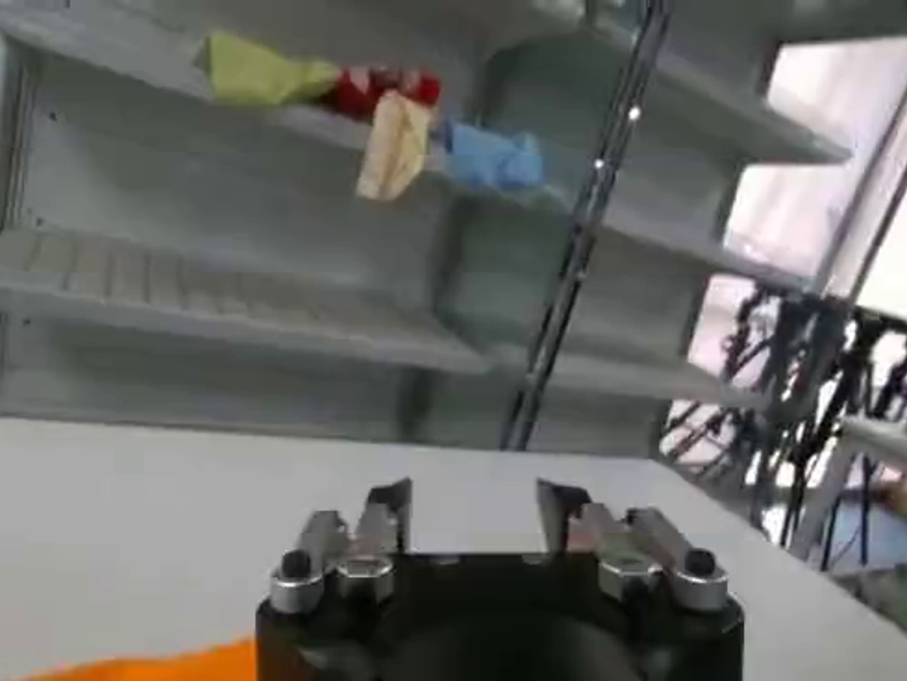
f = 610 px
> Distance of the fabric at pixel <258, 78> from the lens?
approximately 88.3 centimetres
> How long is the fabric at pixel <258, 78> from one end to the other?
approximately 16.0 centimetres
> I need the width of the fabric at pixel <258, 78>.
approximately 8.4 centimetres
